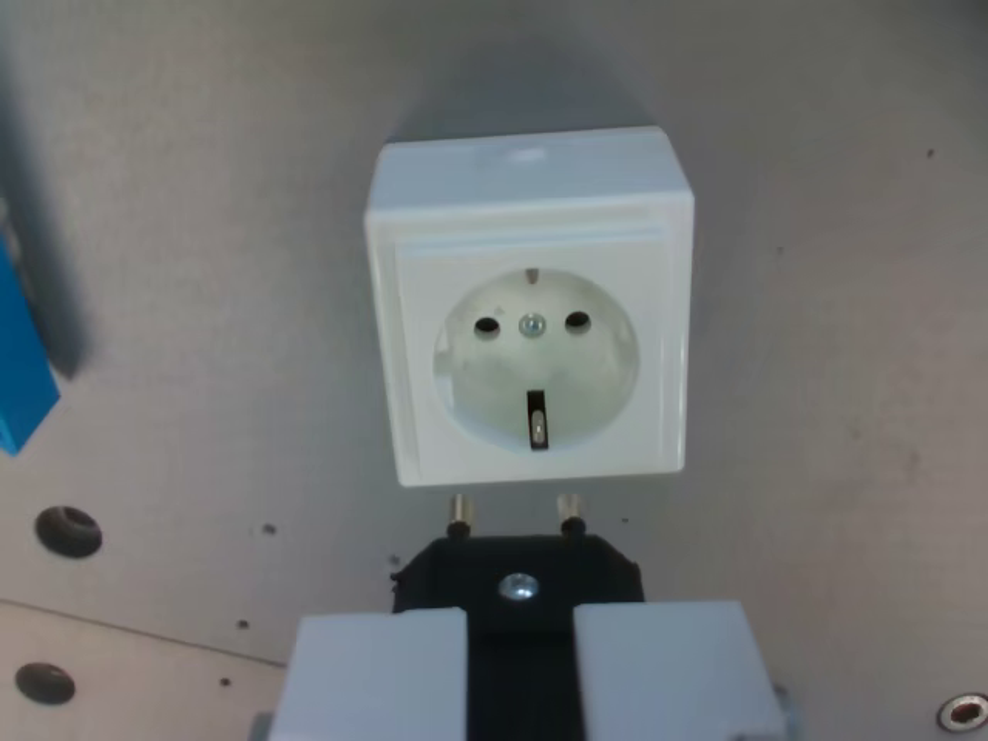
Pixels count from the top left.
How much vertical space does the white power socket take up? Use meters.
I'd say 0.051 m.
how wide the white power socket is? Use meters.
I'd estimate 0.059 m.
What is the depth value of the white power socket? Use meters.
Its depth is about 0.190 m.
